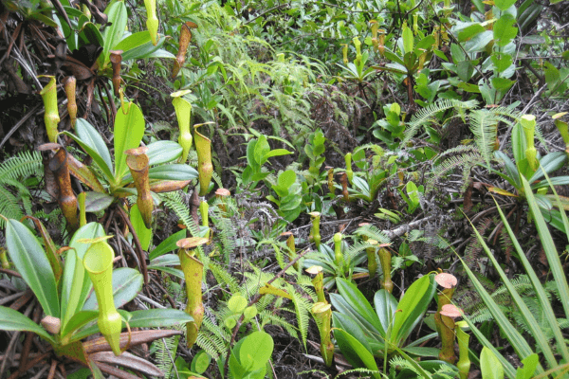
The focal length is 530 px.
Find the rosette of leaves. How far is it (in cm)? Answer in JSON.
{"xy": [118, 169], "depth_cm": 89.2}
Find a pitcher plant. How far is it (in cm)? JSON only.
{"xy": [104, 292], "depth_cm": 67.4}
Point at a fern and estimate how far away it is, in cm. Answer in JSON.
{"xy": [432, 113], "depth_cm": 153.1}
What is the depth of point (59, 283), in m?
0.790
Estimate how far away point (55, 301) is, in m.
0.769
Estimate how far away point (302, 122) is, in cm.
215.8
